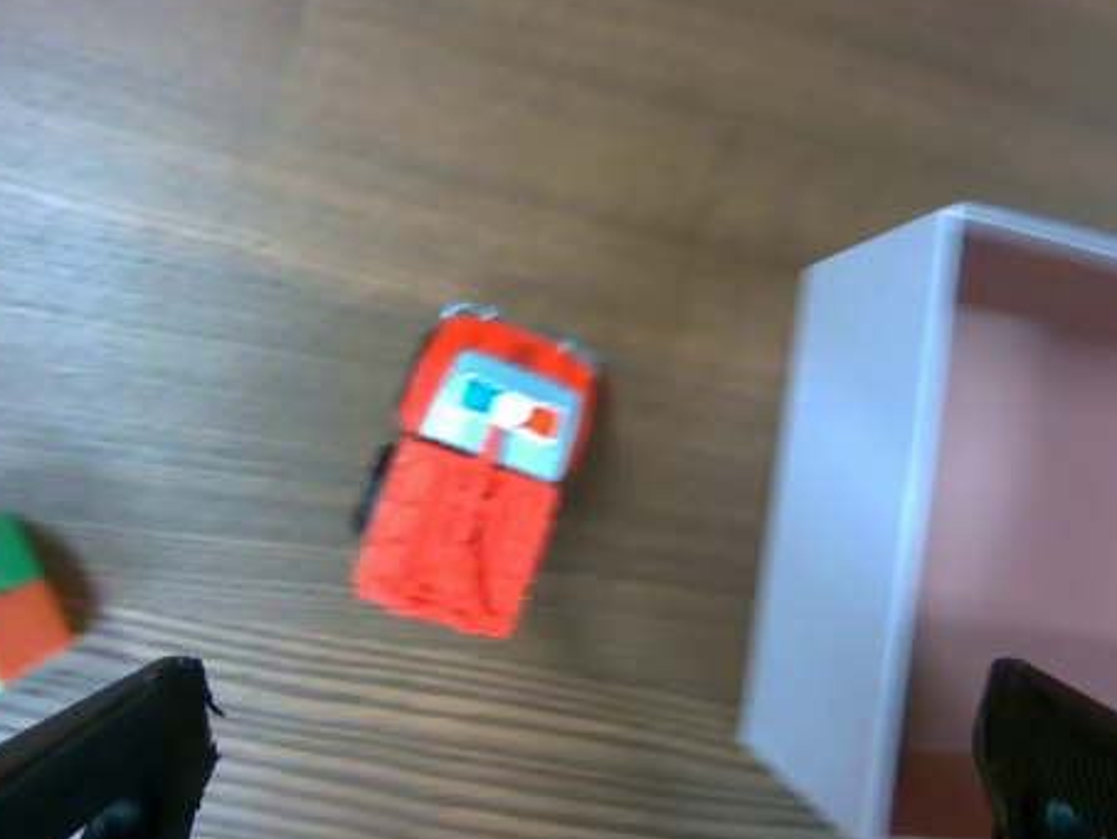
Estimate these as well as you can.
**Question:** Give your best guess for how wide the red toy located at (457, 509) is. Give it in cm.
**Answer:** around 4.8 cm

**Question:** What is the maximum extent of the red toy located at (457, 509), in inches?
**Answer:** around 3.7 in

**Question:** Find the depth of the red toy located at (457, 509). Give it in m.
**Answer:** around 0.223 m

